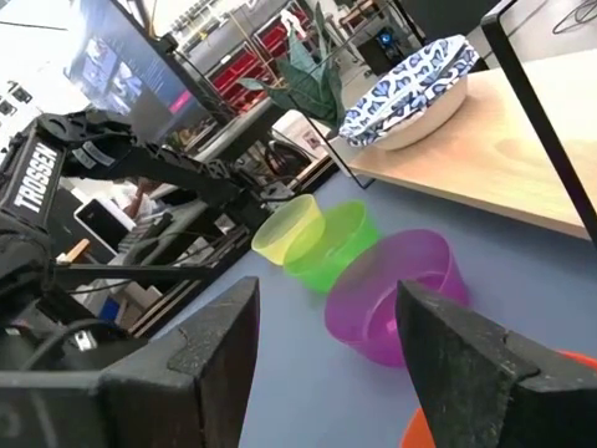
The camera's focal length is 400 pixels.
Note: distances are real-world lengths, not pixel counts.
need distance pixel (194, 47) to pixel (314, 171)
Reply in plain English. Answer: Pixel (194, 47) and pixel (314, 171) sit about 362.2 cm from each other.
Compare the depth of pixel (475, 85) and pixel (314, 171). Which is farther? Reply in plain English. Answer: Depth comparison of pixel (475, 85) and pixel (314, 171): the farther is pixel (314, 171).
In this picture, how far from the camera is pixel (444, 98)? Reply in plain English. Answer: Along the camera's viewing axis, pixel (444, 98) is 43.8 cm out.
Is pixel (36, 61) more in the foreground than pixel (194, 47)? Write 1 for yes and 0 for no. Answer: 1
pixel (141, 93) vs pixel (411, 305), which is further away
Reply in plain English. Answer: Of pixel (141, 93) and pixel (411, 305), the more distant from the viewpoint is pixel (141, 93).
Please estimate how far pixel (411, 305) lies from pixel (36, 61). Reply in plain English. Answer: In the real scene, pixel (411, 305) and pixel (36, 61) are separated by 408.5 cm, point to point.
